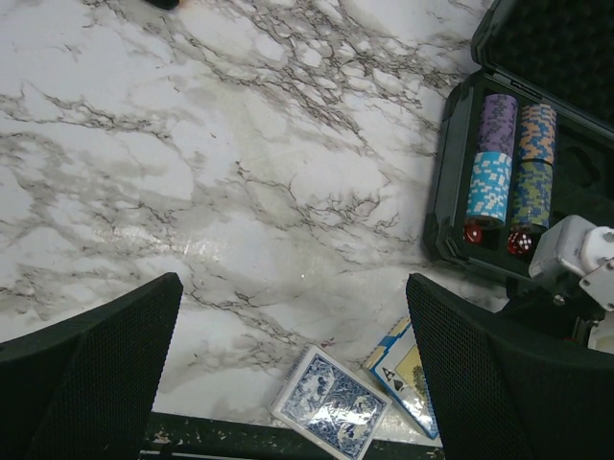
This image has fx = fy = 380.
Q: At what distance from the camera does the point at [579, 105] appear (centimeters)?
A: It's about 43.4 centimeters away.
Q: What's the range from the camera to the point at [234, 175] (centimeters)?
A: About 34.6 centimeters.
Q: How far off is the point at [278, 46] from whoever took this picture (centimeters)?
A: I'd say 38.6 centimeters.
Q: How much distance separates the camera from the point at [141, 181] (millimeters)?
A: Around 320 millimeters.
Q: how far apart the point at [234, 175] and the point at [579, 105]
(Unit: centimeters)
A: That's roughly 40.6 centimeters.
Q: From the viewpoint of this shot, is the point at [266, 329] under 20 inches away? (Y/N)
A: Y
